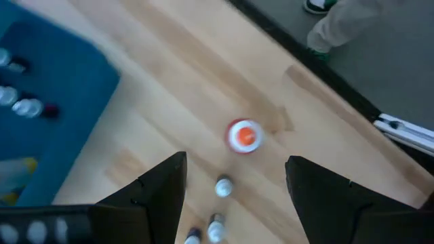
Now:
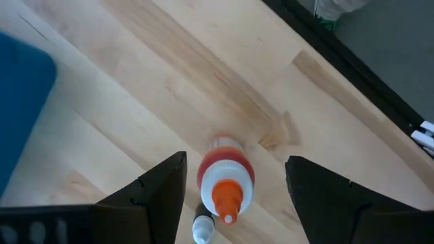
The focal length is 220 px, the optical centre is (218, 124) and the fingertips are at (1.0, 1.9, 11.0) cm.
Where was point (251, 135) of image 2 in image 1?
[257, 123]
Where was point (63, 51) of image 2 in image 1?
[125, 64]
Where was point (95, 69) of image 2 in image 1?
[147, 76]
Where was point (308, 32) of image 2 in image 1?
[297, 53]
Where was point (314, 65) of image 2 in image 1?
[301, 75]
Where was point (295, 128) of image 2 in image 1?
[290, 119]
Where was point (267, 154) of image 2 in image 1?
[269, 137]
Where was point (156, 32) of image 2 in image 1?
[189, 51]
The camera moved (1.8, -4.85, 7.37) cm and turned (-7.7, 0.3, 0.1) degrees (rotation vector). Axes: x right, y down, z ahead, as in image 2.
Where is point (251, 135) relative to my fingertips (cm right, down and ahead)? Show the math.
In image 1: (257, 123)
Lens distortion: small
With the camera's turn undone = (257, 123) rotated by (7.7, -0.3, -0.1) degrees = (256, 93)
Disparity in y = 93 − 135 = -42 px
Pixels from centre = 93 − 124 = -31 px
Depth = (focal length × move down − pixels from centre × move ahead) / disparity = (220 × (-4.85) − (-31) × 7.37) / (-42) = (-1067 − (-228.47)) / (-42) = -838.53 / (-42) = 20.0 cm
Right of the camera = (x − centre x) × depth / focal length = (251 − 218) × 20.0 / 220 = 3.0 cm
Down from the camera = (y − centre y) × depth / focal length = (135 − 124) × 20.0 / 220 = 1.0 cm
Offset = (right, down, depth) − fingertips = (3.0, 1.0, 20.0) − (1.0, 1.9, 11.0) = (2.0, -0.9, 9.0) cm
Between the fingers? no
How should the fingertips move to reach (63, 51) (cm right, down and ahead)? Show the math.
In image 1: (125, 64)
Lens distortion: small
With the camera's turn undone = (125, 64) rotated by (7.7, -0.3, -0.1) degrees = (119, 31)
Disparity in x = 119 − 63 = 56 px
Pixels from centre = 119 − 218 = -99 px
Depth = (focal length × move right − pixels from centre × move ahead) / disparity = (220 × 1.8 − (-99) × 7.37) / 56 = (396 − (-729.63)) / 56 = 1125.63 / 56 = 20.1 cm
Right of the camera ≈ -14.4 cm
Down from the camera ≈ -6.8 cm
Offset = (right, down, depth) − fingertips = (-14.4, -6.8, 20.1) − (1.0, 1.9, 11.0) = (-15.4, -8.7, 9.1) cm
Between the fingers? no
